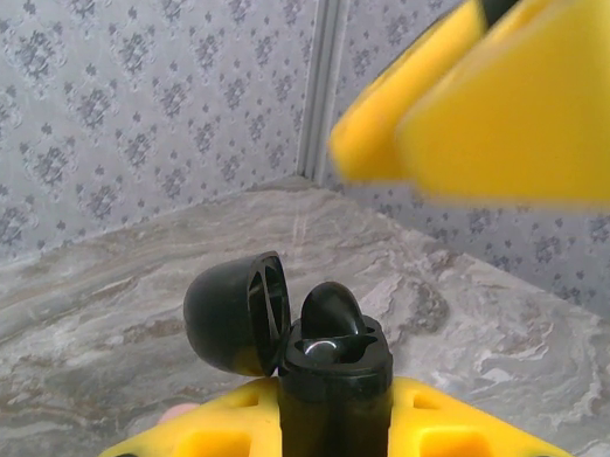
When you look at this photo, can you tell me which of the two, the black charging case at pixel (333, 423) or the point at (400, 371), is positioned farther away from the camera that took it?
point at (400, 371)
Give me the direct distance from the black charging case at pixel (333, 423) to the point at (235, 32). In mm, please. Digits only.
720
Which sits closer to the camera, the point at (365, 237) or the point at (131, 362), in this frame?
point at (131, 362)
